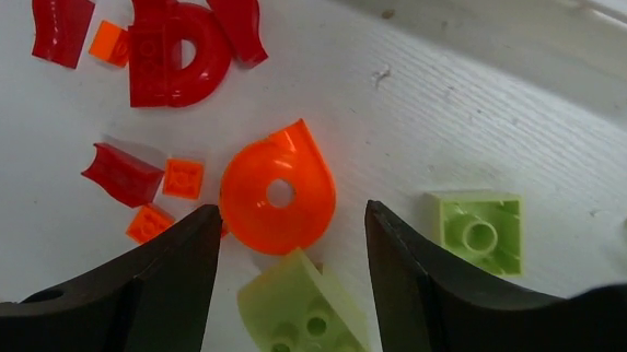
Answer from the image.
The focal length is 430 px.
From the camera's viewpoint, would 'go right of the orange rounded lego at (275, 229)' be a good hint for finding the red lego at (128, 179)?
no
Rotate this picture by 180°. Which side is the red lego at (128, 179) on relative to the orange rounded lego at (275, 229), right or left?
right
